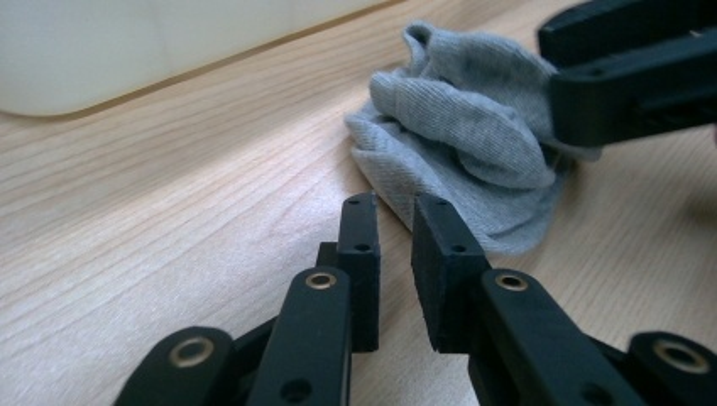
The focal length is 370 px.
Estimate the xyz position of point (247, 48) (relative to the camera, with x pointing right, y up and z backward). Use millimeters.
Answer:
(-47, 66, -156)

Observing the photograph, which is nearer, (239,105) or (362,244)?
(362,244)

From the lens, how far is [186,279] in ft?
0.34

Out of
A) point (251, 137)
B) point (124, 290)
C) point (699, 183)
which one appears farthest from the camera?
point (699, 183)

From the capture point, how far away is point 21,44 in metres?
0.10

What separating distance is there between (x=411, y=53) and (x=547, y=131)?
65mm

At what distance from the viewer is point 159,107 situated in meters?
0.14

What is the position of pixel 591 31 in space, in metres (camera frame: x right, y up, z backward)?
(0.068, 0.050, -0.106)

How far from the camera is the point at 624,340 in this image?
117 mm

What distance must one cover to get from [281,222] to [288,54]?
0.290 feet

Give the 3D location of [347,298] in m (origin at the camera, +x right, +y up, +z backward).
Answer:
(-0.002, -0.017, -0.065)

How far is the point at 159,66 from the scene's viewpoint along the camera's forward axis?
134mm

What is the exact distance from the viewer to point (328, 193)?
12.9cm

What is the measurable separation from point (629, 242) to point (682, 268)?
0.02 m

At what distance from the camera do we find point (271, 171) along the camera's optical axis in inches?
5.11

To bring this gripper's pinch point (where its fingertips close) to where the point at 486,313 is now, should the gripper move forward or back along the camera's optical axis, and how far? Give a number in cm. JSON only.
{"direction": "back", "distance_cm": 4.9}

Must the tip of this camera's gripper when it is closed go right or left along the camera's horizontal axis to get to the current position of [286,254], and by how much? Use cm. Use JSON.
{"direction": "left", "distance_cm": 3.2}

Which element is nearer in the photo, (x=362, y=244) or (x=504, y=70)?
(x=362, y=244)

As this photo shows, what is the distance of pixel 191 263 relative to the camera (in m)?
0.11

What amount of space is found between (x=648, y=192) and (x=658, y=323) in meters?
0.06

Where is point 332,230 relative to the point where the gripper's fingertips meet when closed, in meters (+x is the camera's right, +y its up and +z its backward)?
(-0.018, -0.002, -0.007)

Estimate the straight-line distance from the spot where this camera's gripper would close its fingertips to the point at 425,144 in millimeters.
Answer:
32

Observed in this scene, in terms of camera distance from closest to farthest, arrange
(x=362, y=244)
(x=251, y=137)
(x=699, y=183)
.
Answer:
1. (x=362, y=244)
2. (x=251, y=137)
3. (x=699, y=183)

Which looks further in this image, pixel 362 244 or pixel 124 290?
pixel 124 290

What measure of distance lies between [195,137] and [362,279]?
92 millimetres

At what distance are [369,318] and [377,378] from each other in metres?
0.03

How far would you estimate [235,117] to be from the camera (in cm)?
14.1
